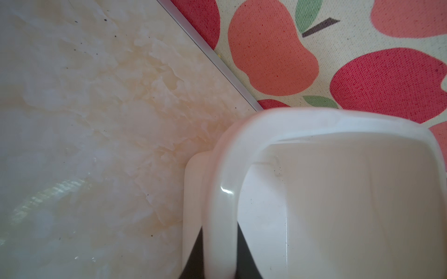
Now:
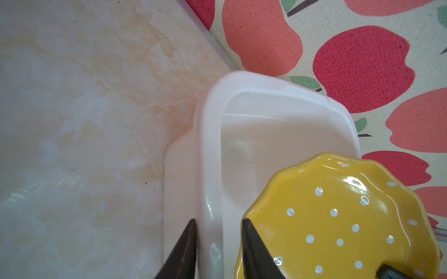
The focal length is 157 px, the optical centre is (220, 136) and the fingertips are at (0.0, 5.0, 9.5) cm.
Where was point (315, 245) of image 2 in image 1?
out of view
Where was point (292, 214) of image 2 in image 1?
out of view
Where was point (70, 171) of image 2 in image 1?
[68, 239]
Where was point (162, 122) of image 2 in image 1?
[167, 164]
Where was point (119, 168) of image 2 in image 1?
[121, 225]
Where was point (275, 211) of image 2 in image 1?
out of view
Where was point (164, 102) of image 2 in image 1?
[169, 141]
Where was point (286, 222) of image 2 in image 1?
out of view
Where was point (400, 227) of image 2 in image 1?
out of view
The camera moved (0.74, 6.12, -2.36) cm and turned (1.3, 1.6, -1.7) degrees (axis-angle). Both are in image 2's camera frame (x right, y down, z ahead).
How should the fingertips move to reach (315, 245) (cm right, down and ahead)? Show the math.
Same point in image 1: out of view, so can't triangulate
Depth ≈ 14.2 cm
Right of the camera ≈ 8.6 cm
Down from the camera ≈ 9.2 cm
From the fingertips = (right, down, depth) - fingertips = (8.6, 9.2, 14.2) - (0.0, 5.0, 9.5) = (8.6, 4.2, 4.7) cm
Between the fingers? no
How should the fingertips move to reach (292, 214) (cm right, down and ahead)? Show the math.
Same point in image 1: out of view, so can't triangulate
Depth ≈ 14.5 cm
Right of the camera ≈ 6.6 cm
Down from the camera ≈ 6.8 cm
From the fingertips = (right, down, depth) - fingertips = (6.6, 6.8, 14.5) - (0.0, 5.0, 9.5) = (6.6, 1.8, 5.0) cm
Between the fingers? no
